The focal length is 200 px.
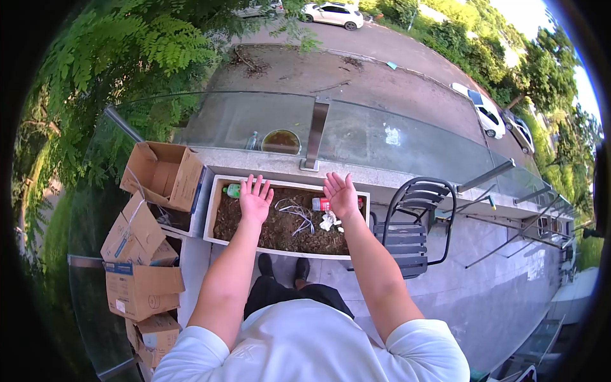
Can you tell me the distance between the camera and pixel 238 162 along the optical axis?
1.176 metres

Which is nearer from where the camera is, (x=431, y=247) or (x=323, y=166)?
(x=323, y=166)

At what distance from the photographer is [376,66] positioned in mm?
2321

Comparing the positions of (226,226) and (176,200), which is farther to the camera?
(226,226)

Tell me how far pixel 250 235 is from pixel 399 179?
1104 mm

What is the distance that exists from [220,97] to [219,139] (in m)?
0.510

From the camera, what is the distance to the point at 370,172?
122.0cm

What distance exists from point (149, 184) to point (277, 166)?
0.984m

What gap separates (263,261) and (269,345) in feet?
3.972

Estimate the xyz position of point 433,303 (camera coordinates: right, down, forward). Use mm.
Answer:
(1266, 1126, 1399)

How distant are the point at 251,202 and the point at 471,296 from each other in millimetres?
2407

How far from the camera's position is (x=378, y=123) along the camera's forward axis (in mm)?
1983

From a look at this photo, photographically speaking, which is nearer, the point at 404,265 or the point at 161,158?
the point at 161,158

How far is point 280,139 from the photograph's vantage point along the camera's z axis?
143.9cm

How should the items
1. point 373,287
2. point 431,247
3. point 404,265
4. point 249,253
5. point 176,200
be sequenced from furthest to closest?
point 431,247 > point 404,265 > point 176,200 > point 249,253 > point 373,287

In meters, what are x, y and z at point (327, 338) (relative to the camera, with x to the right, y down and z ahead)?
(0.037, 0.258, 0.270)

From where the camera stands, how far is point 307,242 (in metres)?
1.234

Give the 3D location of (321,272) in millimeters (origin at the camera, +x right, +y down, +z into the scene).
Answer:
(123, 655, 1483)

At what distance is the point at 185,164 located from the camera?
885mm

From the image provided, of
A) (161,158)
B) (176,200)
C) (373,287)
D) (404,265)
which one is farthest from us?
(404,265)

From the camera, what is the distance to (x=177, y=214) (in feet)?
3.582

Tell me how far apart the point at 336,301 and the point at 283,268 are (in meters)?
0.872

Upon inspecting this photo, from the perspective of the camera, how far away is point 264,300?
1.990 feet
